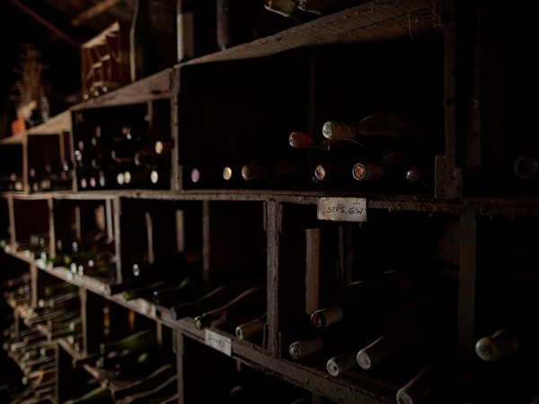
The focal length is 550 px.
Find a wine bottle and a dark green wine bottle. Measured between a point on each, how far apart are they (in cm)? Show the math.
Wine bottle: pixel (366, 299), depth ≈ 95.4 cm
Dark green wine bottle: pixel (213, 298), depth ≈ 117.8 cm
Offset in the image plane ≈ 29.0 cm
Depth offset = 117.8 - 95.4 = 22.4 cm
Distance = sqrt(offset in the image plane^2 + depth offset^2) = sqrt(29.0^2 + 22.4^2) = 36.6 cm
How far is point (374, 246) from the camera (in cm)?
107.5
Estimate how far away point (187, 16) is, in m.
1.171
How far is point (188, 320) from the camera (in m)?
1.149
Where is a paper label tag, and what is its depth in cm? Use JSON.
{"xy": [342, 209], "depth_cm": 84.7}
